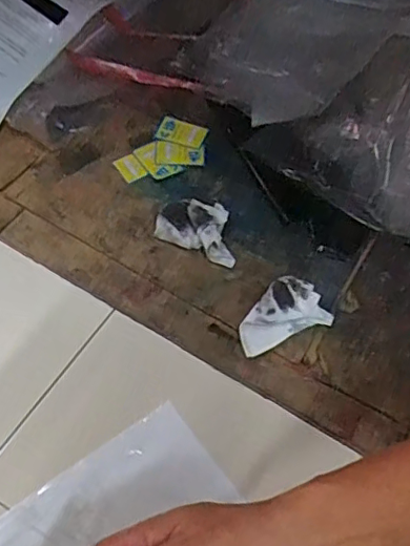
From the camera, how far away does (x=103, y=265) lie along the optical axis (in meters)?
0.641

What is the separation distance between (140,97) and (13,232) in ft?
0.834

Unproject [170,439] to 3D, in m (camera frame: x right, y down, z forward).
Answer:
(-0.032, 0.154, 0.540)

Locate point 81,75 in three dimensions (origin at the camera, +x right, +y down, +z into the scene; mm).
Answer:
(-158, -252, 761)

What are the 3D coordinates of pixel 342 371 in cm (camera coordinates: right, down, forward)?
(13.8, 10.0, 59.8)

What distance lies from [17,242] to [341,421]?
0.396 meters

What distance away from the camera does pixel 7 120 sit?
0.726m

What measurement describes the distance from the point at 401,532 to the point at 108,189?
1.626ft

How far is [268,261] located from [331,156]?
0.481 feet

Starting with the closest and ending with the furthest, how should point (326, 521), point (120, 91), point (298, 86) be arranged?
point (326, 521), point (298, 86), point (120, 91)

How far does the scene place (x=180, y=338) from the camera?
607 mm

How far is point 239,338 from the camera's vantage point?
608mm

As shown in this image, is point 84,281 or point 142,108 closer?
point 84,281

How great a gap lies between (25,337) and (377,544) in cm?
39.8

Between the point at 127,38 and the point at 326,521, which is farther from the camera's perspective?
the point at 127,38

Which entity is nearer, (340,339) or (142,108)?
(340,339)

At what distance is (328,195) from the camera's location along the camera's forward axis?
2.284ft

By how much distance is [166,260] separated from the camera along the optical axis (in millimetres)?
648

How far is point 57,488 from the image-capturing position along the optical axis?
514mm

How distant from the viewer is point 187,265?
647 millimetres

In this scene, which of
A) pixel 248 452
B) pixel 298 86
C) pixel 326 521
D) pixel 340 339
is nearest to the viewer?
pixel 326 521

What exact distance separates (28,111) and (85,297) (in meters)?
0.265

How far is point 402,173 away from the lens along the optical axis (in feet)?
2.106
